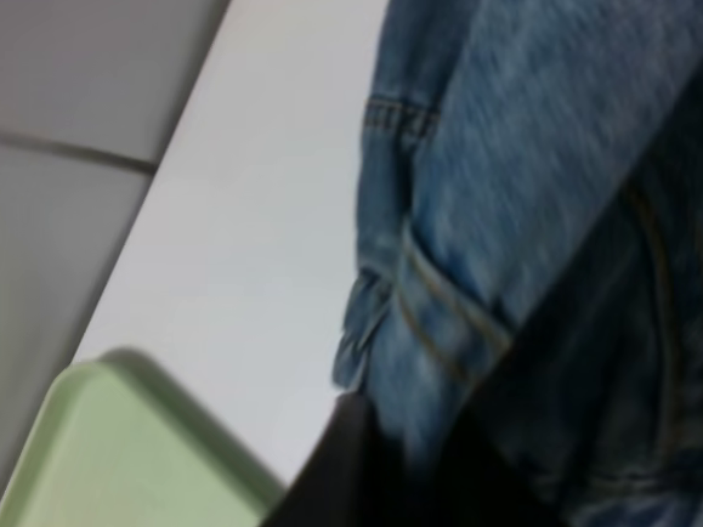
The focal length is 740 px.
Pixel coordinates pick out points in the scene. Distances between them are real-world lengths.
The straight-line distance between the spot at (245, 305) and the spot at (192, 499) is 8cm.
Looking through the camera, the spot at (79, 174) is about 30cm away.
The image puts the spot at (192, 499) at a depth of 29cm.
